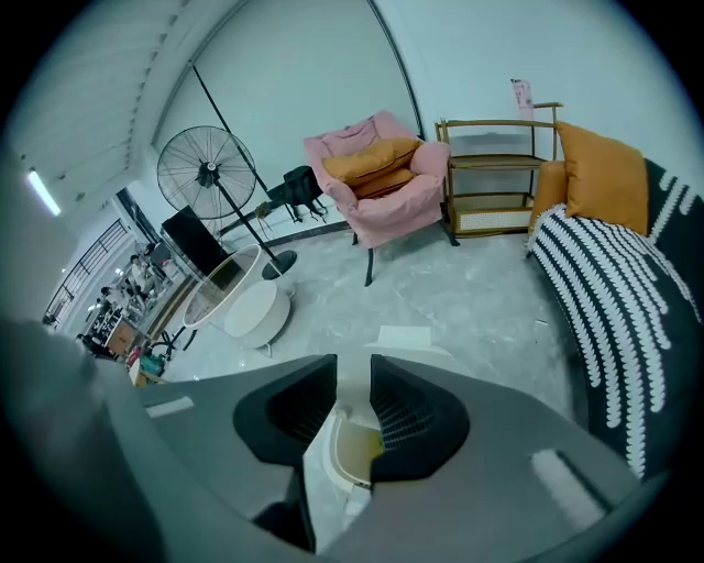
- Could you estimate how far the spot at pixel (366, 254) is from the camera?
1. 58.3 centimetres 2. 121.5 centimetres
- 2.
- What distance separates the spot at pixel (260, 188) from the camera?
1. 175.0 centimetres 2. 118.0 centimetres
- 1.
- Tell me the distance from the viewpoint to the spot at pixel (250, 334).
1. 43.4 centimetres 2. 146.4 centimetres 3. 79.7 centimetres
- 3.
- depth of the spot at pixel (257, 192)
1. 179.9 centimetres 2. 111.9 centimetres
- 1.
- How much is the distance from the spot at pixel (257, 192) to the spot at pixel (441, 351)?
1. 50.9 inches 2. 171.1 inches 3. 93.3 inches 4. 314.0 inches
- 3.
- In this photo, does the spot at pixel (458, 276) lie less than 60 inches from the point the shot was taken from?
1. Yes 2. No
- 1.
